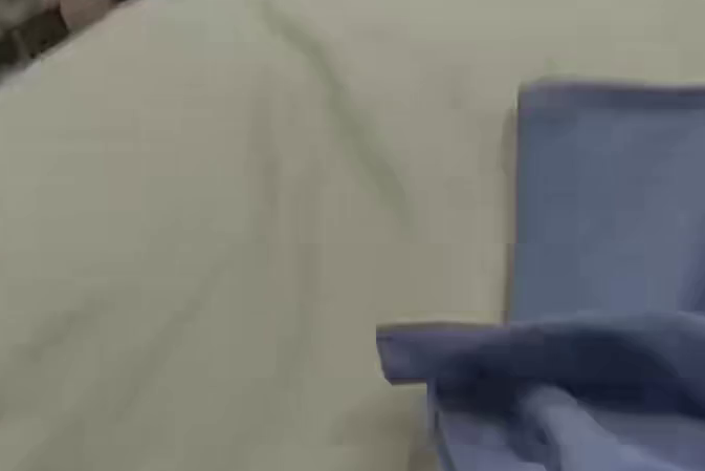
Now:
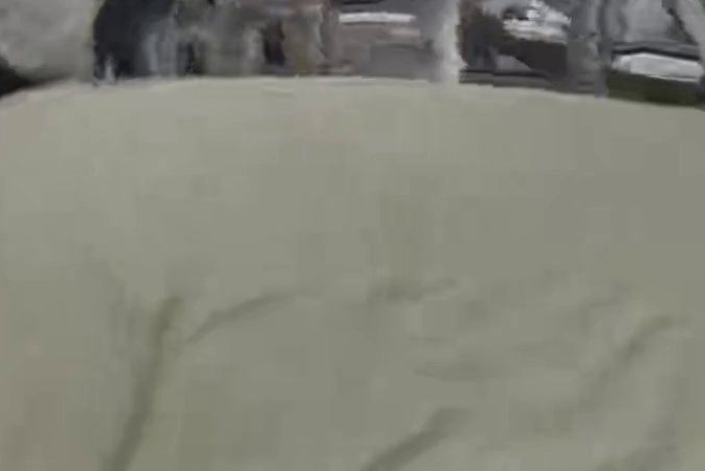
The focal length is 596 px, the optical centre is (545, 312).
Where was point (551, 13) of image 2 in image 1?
out of view
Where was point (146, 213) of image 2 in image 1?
[494, 21]
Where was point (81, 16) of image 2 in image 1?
out of view
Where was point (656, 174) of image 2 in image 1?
out of view
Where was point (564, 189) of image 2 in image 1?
out of view
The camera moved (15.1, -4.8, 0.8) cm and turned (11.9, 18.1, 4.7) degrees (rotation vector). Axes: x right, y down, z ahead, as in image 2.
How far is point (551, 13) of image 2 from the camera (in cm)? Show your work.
Same point in image 1: out of view, so can't triangulate
Estimated depth ≈ 359.7 cm
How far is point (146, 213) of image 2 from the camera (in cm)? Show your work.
Same point in image 1: (494, 21)
Lens distortion: too large to triangulate
Estimated depth ≈ 45.2 cm
